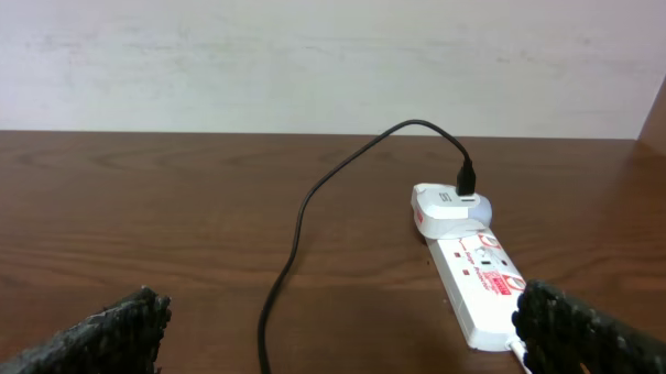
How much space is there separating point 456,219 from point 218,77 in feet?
1.407

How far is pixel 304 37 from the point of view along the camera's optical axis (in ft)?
1.781

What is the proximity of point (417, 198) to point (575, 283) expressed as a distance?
0.165 meters

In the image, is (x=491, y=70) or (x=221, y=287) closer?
(x=221, y=287)

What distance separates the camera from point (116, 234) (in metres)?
0.373

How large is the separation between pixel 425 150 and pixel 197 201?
0.353 m

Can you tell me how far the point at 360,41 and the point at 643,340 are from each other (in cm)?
54.8

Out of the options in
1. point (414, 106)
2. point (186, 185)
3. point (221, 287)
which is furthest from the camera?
point (414, 106)

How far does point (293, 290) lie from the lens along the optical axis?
0.315m

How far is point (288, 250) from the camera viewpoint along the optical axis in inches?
14.16

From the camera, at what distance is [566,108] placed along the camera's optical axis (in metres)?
0.615

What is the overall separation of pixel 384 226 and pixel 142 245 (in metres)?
0.255

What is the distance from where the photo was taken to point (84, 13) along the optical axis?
1.685 ft

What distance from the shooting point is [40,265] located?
0.332 meters

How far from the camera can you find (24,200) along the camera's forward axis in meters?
0.424

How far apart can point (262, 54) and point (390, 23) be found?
0.655 ft

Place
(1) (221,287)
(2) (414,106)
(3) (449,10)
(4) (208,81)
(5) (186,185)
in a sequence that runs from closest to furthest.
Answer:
(1) (221,287)
(5) (186,185)
(3) (449,10)
(4) (208,81)
(2) (414,106)

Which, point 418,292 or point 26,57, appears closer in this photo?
point 418,292

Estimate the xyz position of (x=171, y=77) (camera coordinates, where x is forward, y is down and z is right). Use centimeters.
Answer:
(56.2, -17.3, -25.6)

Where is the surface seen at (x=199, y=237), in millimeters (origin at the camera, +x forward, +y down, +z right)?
(375, 53, -140)

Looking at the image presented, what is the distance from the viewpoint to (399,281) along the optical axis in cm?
32.8

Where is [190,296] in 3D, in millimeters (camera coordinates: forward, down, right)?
(306, 95, -123)
